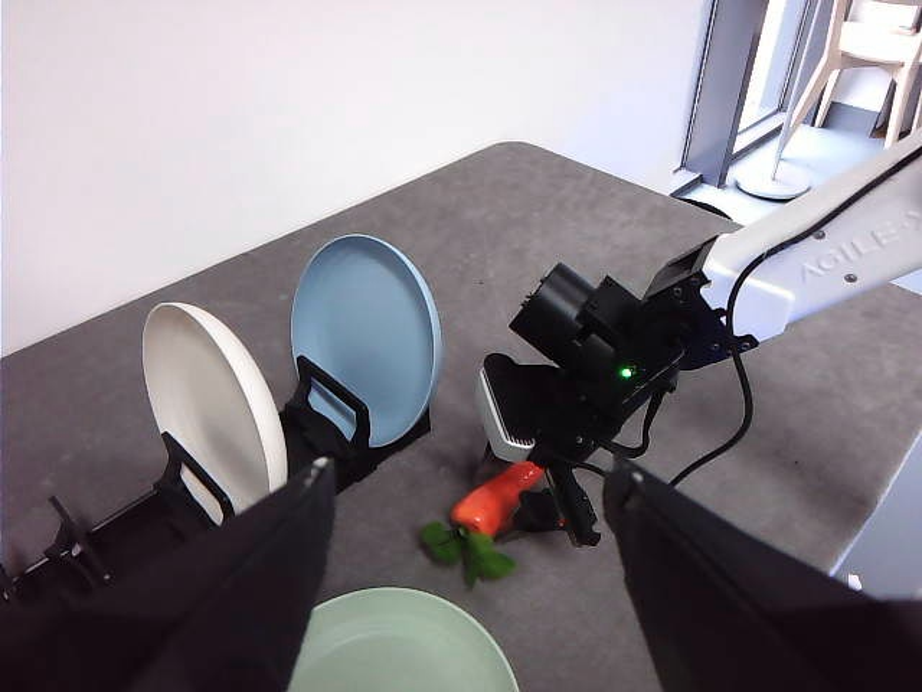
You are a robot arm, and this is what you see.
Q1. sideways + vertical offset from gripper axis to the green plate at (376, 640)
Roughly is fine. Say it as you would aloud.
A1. Three inches to the left, twelve inches down

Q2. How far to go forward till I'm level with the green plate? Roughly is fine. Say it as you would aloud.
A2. Eleven inches

